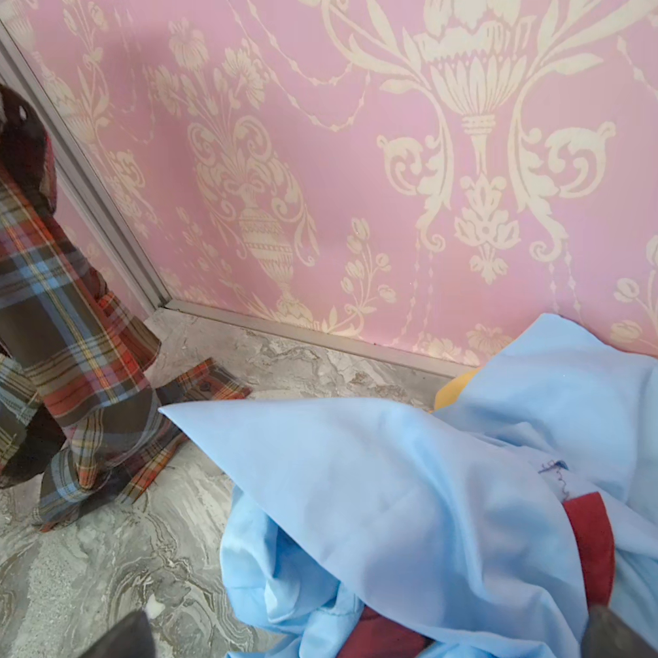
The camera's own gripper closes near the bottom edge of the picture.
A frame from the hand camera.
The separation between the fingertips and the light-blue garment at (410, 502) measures 14 cm.
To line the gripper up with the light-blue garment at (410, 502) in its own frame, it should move 3 cm right and 7 cm down.
